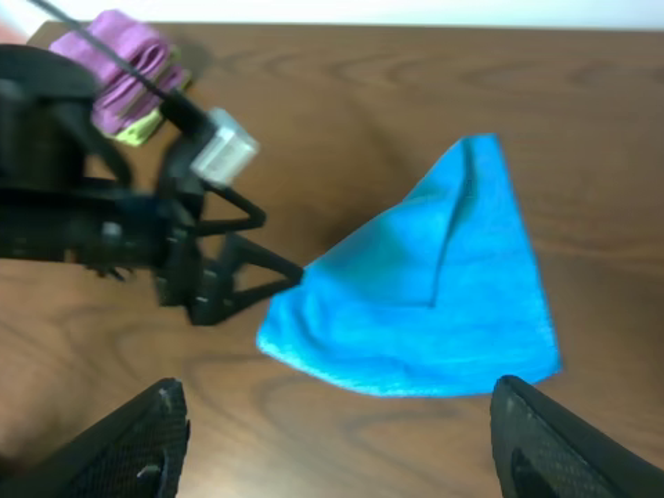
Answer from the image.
[request] Measured from the camera, is the point at (x=376, y=363) farther than the point at (x=170, y=201)?
[reply] yes
[request] Tell me how far into the scene the point at (x=390, y=151) sits, measured from the camera. Give it in millimetres.
[reply] I'd say 572mm.
[request] Determine whether the point at (x=490, y=140) is positioned at a distance of less than 800mm from the camera.
[reply] yes
[request] Is the point at (x=122, y=428) farther from the camera than the point at (x=588, y=206), or is it the other way around?
[reply] The point at (x=588, y=206) is deeper.
[request] please estimate depth for the point at (x=204, y=347)
Give it in millimetres.
[reply] The point at (x=204, y=347) sits about 506mm away.
